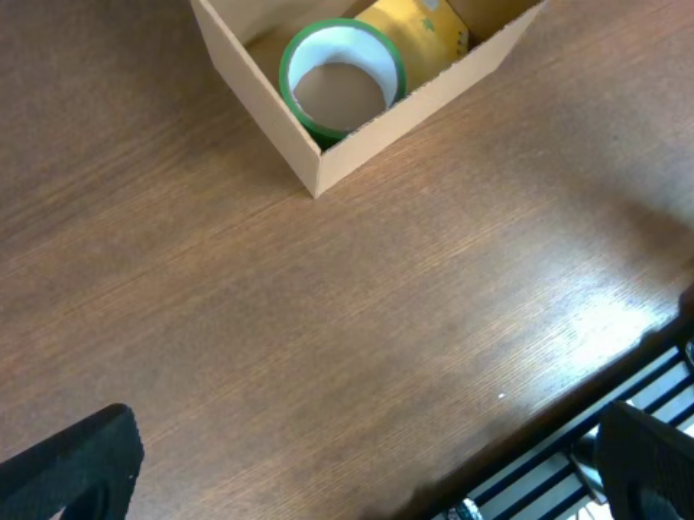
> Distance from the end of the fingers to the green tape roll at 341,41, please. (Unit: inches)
~12.5 in
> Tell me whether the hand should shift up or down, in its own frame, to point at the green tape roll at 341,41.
up
